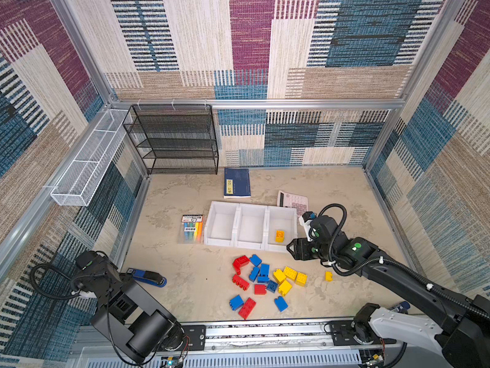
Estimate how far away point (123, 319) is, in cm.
45.0
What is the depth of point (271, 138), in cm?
113.5
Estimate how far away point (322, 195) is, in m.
1.116
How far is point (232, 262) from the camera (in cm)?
88.0
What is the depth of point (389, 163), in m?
1.096
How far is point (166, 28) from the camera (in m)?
0.754
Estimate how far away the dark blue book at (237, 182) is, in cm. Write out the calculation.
Edge pixels: (224, 182), (250, 182)
True size ≈ 12.7 cm
Apparent size = 250 − 224 = 26 px
Focal length ≈ 230 px
Distance from the camera = focal length × true size / apparent size = 230 × 12.7 / 26 = 112.3 cm
